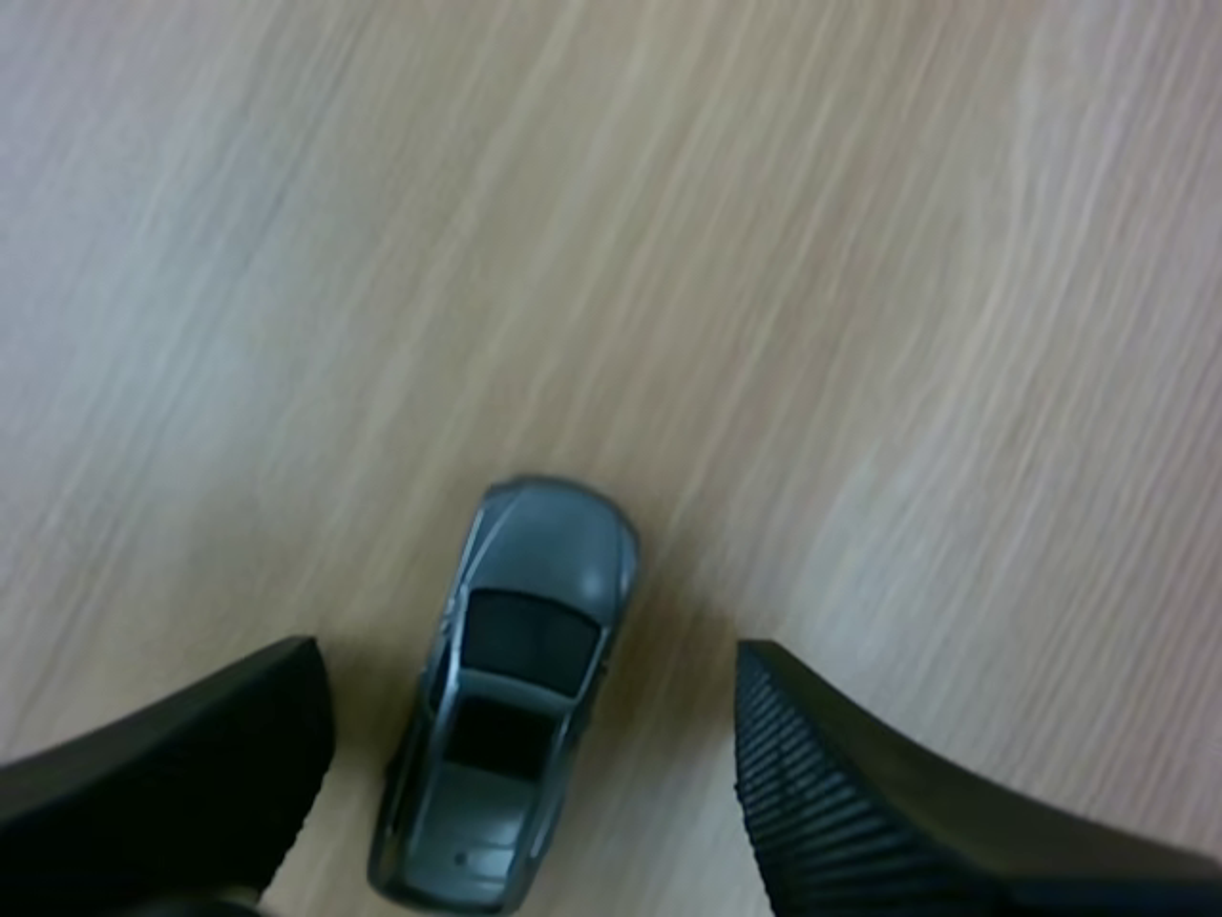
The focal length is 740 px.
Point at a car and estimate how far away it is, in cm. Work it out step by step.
Pixel: (478, 774)
Endpoints: (425, 673), (585, 724)
Size in the image = sqrt((585 - 425)^2 + (724 - 673)^2) = 168 px
Actual size ≈ 2.4 cm
Depth = focal length * actual size / size in the image = 740 * 2.4 / 168 = 10.6 cm
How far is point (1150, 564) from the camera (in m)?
0.126
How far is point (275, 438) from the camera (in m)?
0.112
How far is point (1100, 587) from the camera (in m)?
0.125
